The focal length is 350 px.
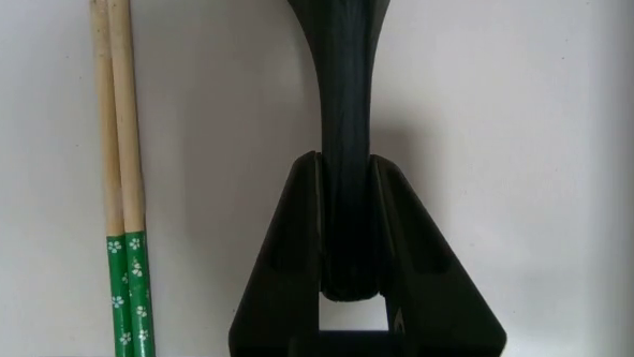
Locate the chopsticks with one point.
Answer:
(119, 176)

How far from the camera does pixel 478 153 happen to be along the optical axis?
14.5cm

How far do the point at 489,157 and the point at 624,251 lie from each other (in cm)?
7.6

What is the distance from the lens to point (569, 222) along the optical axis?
151mm

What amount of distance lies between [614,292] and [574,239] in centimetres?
3.2

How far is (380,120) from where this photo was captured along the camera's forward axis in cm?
14.0

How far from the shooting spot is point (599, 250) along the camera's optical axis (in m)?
0.152

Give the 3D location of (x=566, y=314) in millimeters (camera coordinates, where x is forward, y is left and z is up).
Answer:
(157, -114, -62)

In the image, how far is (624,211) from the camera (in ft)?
0.488

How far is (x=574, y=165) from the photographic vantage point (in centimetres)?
14.6

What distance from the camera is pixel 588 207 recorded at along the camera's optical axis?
0.149m

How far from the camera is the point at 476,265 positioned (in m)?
0.152

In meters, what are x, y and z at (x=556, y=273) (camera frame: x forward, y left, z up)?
(0.155, -0.107, -0.043)

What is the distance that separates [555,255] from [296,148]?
124mm

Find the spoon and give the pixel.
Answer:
(342, 70)

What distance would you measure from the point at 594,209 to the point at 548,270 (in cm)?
3.3
